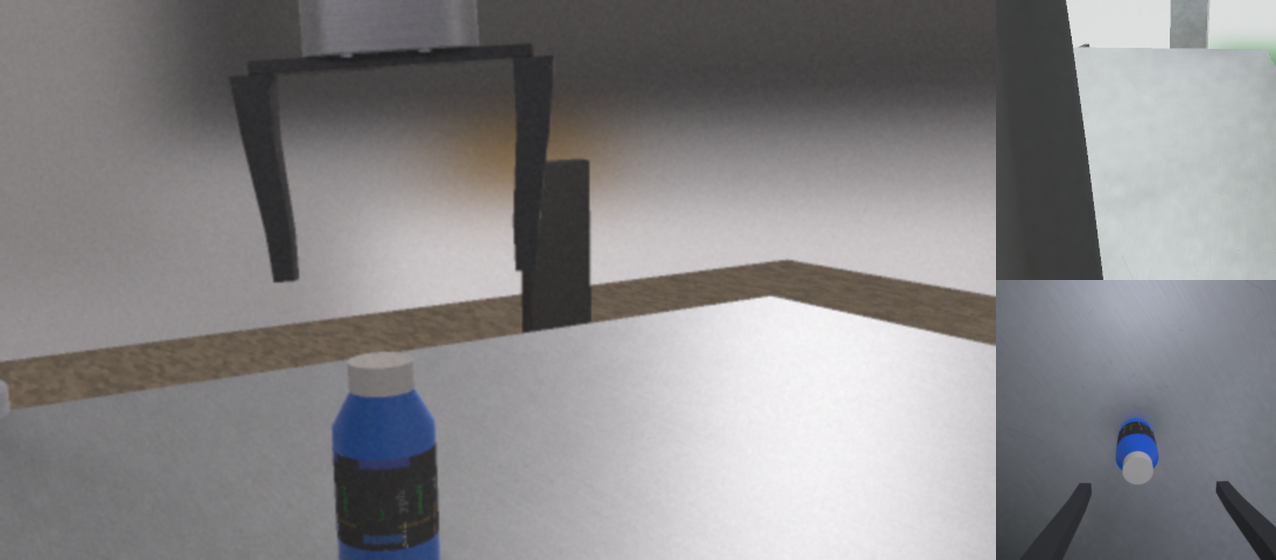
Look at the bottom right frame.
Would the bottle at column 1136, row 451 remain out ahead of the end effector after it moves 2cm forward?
Yes
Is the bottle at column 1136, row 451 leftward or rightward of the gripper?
left
